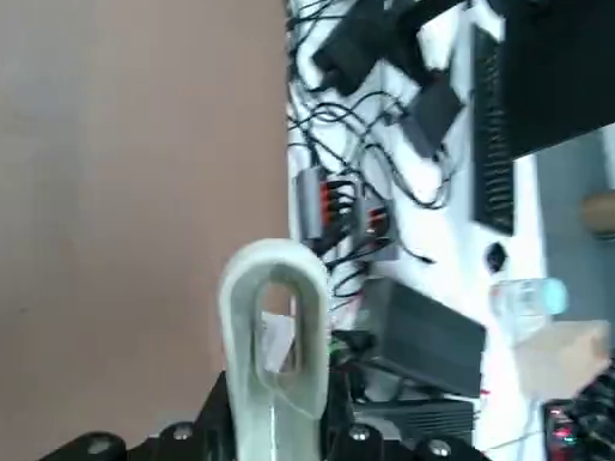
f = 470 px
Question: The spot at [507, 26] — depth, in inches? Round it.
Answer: Its depth is about 29 inches.

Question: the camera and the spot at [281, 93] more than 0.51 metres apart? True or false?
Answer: True

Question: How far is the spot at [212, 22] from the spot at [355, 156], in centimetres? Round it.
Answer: My estimate is 28 centimetres.

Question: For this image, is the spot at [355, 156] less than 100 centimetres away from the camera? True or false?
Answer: True

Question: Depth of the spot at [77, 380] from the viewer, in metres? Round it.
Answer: It's about 0.43 metres away.

